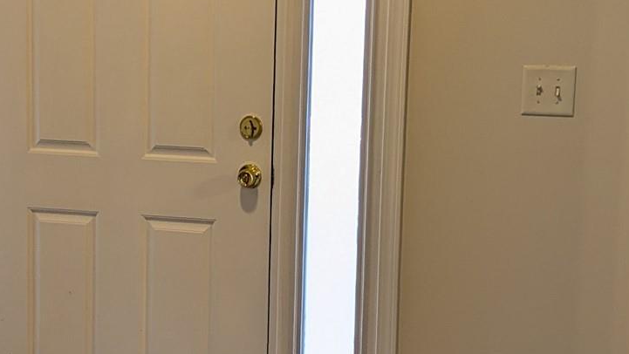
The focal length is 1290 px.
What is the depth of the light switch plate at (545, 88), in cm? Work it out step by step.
Endpoints: (522, 92), (576, 92)
Actual span ~ 14.1 cm
Span in pixels = 576 - 522 = 54 px
Distance from the camera = focal length * actual span / span in pixels = 1290 * 14.1 / 54 = 336.8 cm
